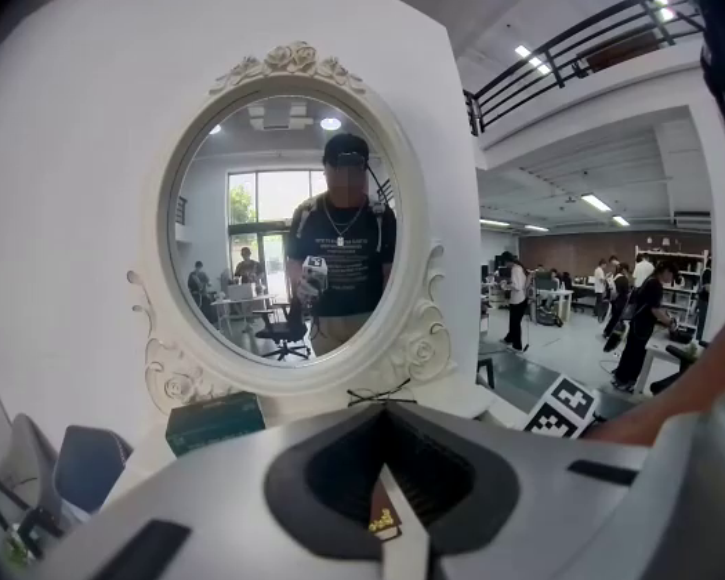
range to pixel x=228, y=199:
13.7 inches.
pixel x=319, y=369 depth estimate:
15.4 inches.
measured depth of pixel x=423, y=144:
16.5 inches.
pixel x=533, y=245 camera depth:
172.3 inches.
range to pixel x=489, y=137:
84.1 inches.
